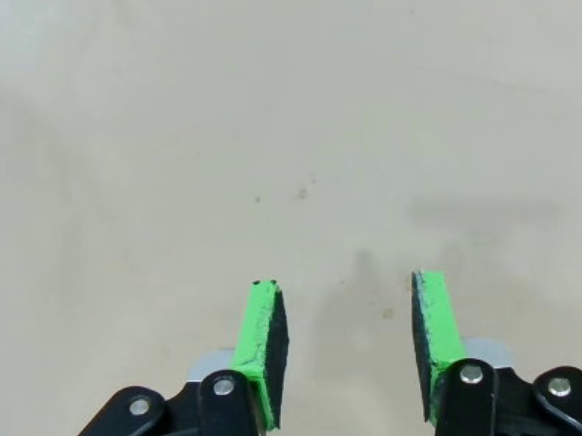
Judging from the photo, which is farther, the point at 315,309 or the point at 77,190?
the point at 77,190

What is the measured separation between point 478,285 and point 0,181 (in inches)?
12.87

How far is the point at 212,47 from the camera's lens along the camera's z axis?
0.31 meters

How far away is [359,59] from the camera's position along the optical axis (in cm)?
29.1

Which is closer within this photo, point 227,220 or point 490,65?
point 490,65

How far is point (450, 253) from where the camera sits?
0.28 meters

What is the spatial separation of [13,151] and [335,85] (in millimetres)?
232

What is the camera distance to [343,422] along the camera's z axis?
11.44 inches

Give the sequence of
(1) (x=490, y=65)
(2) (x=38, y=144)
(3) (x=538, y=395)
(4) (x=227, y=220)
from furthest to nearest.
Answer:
(2) (x=38, y=144)
(4) (x=227, y=220)
(1) (x=490, y=65)
(3) (x=538, y=395)

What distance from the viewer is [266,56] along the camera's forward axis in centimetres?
30.3

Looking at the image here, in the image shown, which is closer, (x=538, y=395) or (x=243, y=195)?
(x=538, y=395)

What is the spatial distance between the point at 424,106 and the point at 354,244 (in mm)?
85

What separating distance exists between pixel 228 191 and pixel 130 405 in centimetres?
21.4

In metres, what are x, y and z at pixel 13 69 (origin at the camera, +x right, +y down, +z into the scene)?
(-0.208, -0.106, 0.348)

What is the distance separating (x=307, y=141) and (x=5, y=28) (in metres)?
0.26

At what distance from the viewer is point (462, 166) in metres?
0.28

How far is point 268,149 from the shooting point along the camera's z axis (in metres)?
0.30

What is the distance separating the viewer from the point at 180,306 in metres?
0.31

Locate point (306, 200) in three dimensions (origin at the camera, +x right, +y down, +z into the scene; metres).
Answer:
(0.008, -0.010, 0.297)

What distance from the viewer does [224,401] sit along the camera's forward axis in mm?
100

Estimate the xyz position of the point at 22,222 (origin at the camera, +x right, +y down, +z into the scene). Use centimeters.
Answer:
(-18.9, 0.5, 34.2)

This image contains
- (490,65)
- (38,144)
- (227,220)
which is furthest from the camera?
(38,144)

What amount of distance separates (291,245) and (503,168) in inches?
4.92
